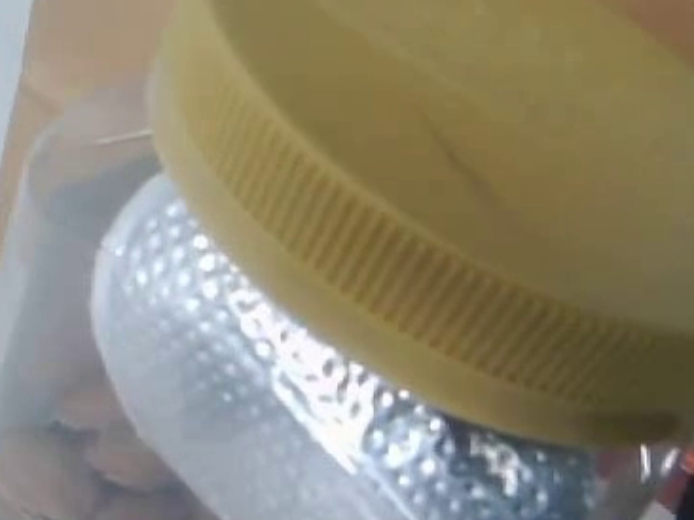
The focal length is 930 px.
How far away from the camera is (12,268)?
26.1cm

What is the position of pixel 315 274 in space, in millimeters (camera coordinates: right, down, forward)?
(-3, 1, 94)

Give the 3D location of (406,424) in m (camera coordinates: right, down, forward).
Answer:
(0.007, 0.019, 0.106)

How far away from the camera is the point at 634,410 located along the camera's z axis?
97 millimetres

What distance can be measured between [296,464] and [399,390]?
0.017 metres

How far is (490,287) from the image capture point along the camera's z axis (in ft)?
0.287

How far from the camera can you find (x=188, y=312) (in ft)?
0.368

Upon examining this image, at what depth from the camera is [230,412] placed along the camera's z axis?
11.3cm

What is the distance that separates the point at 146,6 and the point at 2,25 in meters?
0.191

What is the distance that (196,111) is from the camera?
0.326ft

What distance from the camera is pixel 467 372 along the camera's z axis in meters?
0.094

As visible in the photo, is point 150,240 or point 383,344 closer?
point 383,344

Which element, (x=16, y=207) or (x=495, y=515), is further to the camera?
(x=16, y=207)

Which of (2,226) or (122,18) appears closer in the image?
(122,18)

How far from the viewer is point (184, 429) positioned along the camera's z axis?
0.119 metres

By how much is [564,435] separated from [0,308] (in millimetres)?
200

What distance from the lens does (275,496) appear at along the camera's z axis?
0.375 feet

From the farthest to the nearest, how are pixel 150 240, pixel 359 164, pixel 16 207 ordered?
pixel 16 207, pixel 150 240, pixel 359 164

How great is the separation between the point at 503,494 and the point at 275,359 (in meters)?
0.030

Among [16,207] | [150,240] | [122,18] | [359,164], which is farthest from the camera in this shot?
[16,207]

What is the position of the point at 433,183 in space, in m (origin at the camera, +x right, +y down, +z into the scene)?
(0.009, -0.008, 0.093)

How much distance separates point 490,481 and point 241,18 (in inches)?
2.33

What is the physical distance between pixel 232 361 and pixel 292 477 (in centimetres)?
1.6
